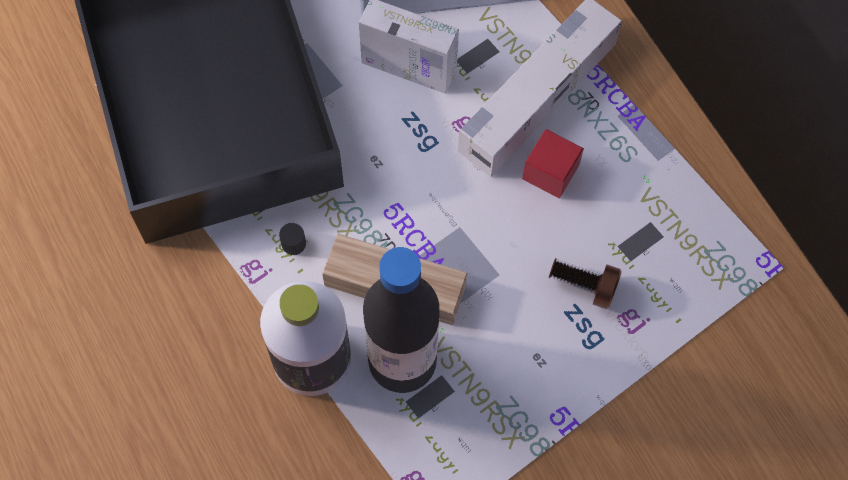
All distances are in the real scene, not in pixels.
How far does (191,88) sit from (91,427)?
33.3 centimetres

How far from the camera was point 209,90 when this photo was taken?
1270mm

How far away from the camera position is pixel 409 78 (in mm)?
1274

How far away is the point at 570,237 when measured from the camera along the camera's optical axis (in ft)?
4.00

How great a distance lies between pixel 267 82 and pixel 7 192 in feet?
0.85

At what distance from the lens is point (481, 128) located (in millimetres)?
1210

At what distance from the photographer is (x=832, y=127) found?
1.51m

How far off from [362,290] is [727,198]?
1.146 feet

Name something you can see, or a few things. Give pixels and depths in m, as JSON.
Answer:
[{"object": "box", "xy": [408, 45], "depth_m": 1.217}, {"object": "bolt", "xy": [590, 280], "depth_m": 1.177}]

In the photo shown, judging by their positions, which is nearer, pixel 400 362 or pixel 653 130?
pixel 400 362

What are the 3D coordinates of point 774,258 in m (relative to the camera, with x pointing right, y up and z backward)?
(0.317, -0.017, -1.214)

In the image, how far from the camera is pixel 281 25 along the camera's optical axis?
1297 mm

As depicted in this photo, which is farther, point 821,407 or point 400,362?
point 821,407

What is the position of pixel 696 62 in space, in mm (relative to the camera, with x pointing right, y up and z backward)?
(356, 232, -1752)

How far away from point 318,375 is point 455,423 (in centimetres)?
13.1

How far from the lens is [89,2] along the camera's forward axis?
4.280ft

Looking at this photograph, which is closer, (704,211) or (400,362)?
(400,362)

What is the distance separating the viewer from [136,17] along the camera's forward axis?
1.30 metres
